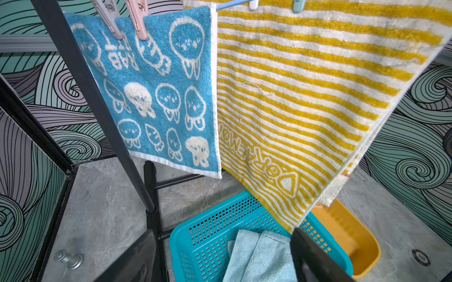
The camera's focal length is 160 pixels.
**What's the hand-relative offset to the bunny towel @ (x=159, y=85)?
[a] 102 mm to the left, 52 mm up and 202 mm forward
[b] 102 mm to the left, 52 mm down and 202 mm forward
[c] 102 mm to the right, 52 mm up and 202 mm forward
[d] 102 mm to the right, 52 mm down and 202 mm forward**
a

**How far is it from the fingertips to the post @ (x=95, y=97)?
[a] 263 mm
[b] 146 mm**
a

